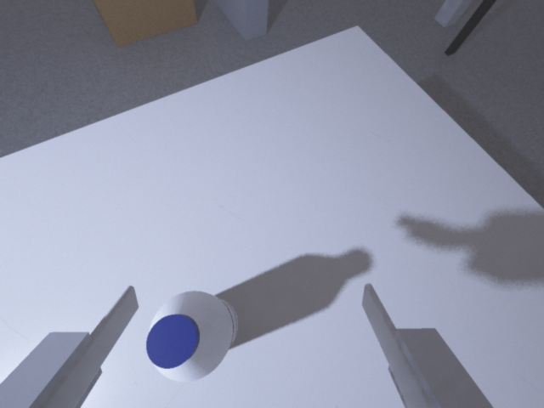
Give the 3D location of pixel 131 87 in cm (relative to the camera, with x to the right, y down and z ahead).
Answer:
(-81.7, -67.9, 152.3)

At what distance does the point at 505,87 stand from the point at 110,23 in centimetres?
252.8

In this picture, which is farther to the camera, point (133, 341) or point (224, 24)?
point (224, 24)

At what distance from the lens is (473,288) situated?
376 mm

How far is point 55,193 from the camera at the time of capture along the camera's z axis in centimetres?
38.2

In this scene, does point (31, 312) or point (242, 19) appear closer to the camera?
point (31, 312)

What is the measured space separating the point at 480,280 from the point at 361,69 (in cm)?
42.9

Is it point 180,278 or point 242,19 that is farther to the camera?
point 242,19

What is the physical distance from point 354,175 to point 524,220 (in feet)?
0.92

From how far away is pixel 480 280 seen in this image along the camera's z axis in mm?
382

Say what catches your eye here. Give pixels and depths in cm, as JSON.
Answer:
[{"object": "bottle", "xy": [184, 335], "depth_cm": 16.3}]

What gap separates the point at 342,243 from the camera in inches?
15.22

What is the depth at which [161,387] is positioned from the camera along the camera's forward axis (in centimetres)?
30.4

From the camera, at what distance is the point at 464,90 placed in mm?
1726

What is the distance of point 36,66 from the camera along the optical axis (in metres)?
1.53

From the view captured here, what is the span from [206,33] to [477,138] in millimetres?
1831

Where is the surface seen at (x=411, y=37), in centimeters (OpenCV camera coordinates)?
(100.8, -119.8, 189.0)

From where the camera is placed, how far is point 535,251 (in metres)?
0.41
